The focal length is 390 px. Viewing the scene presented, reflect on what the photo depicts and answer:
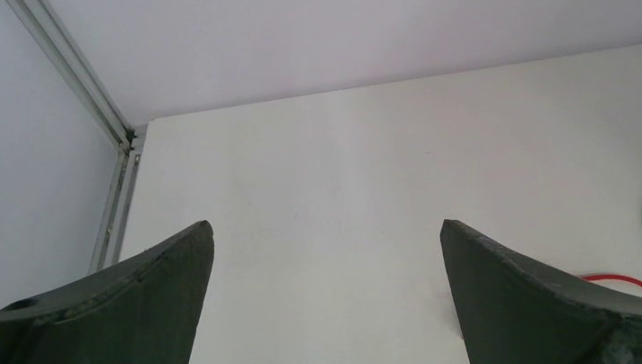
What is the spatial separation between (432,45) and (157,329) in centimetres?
66.0

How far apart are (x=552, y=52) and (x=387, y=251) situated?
20.36 inches

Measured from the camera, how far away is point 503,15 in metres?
0.630

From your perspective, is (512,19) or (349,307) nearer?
(349,307)

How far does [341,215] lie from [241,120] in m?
0.264

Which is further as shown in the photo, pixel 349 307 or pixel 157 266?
pixel 349 307

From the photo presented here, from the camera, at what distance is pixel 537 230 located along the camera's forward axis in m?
0.485

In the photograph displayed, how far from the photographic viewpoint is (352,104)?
66.6 cm

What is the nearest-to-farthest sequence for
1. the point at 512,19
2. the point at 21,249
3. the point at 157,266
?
the point at 157,266, the point at 21,249, the point at 512,19

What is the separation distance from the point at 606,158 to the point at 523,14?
0.270 metres

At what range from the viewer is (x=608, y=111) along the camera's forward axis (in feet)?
1.970

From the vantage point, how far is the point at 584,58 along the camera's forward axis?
68.7cm

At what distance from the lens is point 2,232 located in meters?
0.421

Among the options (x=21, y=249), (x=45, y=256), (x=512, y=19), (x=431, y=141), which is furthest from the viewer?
(x=512, y=19)

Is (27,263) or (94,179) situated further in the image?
(94,179)

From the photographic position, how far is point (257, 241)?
51.6 centimetres

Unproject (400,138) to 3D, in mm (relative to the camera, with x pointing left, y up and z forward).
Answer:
(-125, 69, 608)

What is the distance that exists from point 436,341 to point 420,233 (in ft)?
0.446

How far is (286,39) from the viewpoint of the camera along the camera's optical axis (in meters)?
0.616

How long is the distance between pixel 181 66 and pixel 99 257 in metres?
0.316

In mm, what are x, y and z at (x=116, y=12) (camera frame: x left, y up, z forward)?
(289, 240, 552)

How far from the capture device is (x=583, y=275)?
44.2 cm

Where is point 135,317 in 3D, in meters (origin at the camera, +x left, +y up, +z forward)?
(0.043, -0.032, 0.091)
